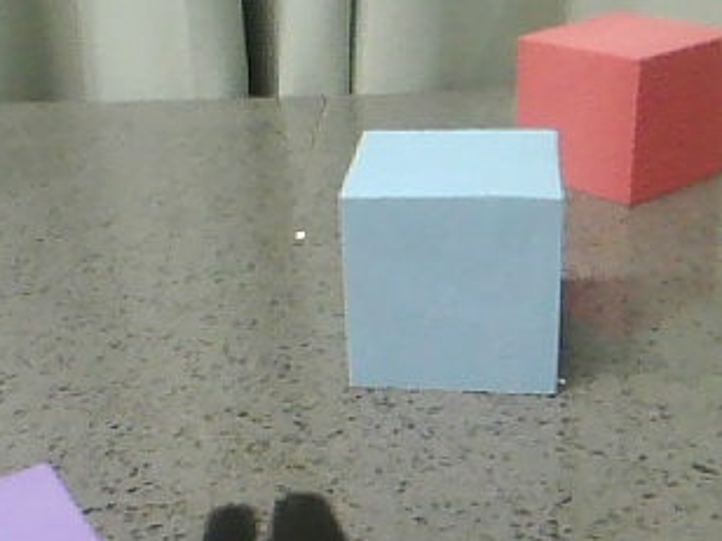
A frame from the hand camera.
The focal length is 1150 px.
Down or up in the picture: which way must the red cube near <631, 87> go to end up at the blue block near <453, 216>?
Answer: down
in this photo, which way does the red cube near <631, 87> have to slide to end up at the blue block near <453, 216>: right or left?
Answer: left
Looking at the gripper camera image, is the blue block near <453, 216> wider than 37 mm?
Answer: yes
